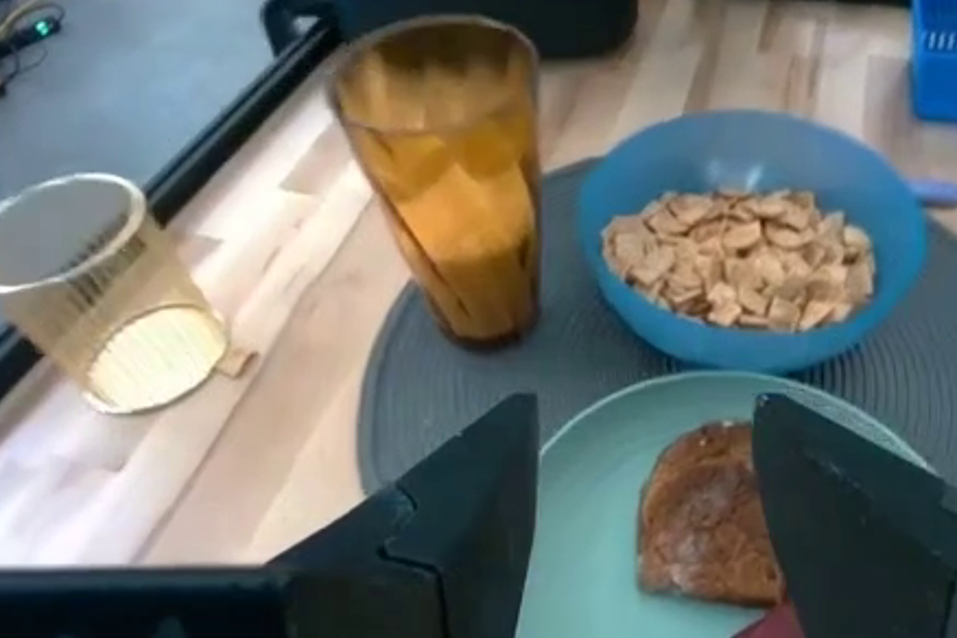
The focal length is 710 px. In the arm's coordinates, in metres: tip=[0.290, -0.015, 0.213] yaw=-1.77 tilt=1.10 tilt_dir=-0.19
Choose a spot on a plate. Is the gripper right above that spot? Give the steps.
Plate: at (608, 634)
Going straight down, the gripper lands: below the picture
Gap right in the picture ~ -0.005 m
Gap up in the picture ~ 0.036 m
Picture right, in the arm's axes = (cos(yaw), sin(yaw)) = (cos(-1.77), sin(-1.77)) = (-0.198, -0.980)
Picture up, in the arm's axes = (-sin(yaw), cos(yaw)) = (0.980, -0.198)
Move = gap right * picture right + gap up * picture up = -0.005 * (-0.198, -0.980) + 0.036 * (0.980, -0.198) = (0.036, -0.002) m
Target = tip + move = (0.290, -0.015) + (0.036, -0.002) = (0.326, -0.017) m
Length of the move = sqrt(0.036**2 + (-0.002)**2) = 0.036 m
Lined up (within 0.02 m)? 0.036 >= 0.02, so no
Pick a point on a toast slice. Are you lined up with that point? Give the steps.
Toast slice: at (704, 553)
Going straight down, the gripper lands: below the picture
Gap right in the picture ~ 0.035 m
Gap up in the picture ~ 0.062 m
Picture right, in the arm's axes = (cos(yaw), sin(yaw)) = (cos(-1.77), sin(-1.77)) = (-0.198, -0.980)
Picture up, in the arm's axes = (-sin(yaw), cos(yaw)) = (0.980, -0.198)
Move = gap right * picture right + gap up * picture up = 0.035 * (-0.198, -0.980) + 0.062 * (0.980, -0.198) = (0.054, -0.047) m
Target = tip + move = (0.290, -0.015) + (0.054, -0.047) = (0.344, -0.062) m
Length of the move = sqrt(0.054**2 + (-0.047)**2) = 0.072 m
Lined up (within 0.02 m)? 0.072 >= 0.02, so no
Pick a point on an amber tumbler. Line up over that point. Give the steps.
Amber tumbler: at (433, 86)
Going straight down, the gripper lands: below the picture
Gap right in the picture ~ -0.083 m
Gap up in the picture ~ 0.243 m
Picture right, in the arm's axes = (cos(yaw), sin(yaw)) = (cos(-1.77), sin(-1.77)) = (-0.198, -0.980)
Picture up, in the arm's axes = (-sin(yaw), cos(yaw)) = (0.980, -0.198)
Move = gap right * picture right + gap up * picture up = -0.083 * (-0.198, -0.980) + 0.243 * (0.980, -0.198) = (0.255, 0.033) m
Target = tip + move = (0.290, -0.015) + (0.255, 0.033) = (0.545, 0.018) m
Length of the move = sqrt(0.255**2 + 0.033**2) = 0.257 m
Lined up before the move (within 0.02 m)? 0.257 >= 0.02, so no
